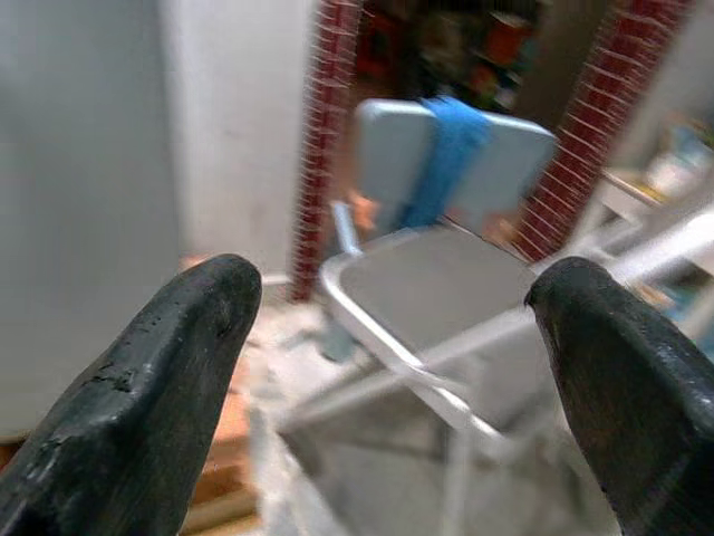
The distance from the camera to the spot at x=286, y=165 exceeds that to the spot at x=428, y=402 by 0.42 m.
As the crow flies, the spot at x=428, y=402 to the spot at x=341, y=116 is 0.65 m.
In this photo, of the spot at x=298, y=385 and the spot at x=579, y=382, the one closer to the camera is the spot at x=579, y=382.
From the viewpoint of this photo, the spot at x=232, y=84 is 0.89 m away.
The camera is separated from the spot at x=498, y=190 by 0.91 m.
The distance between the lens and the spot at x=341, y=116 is 0.98 m.
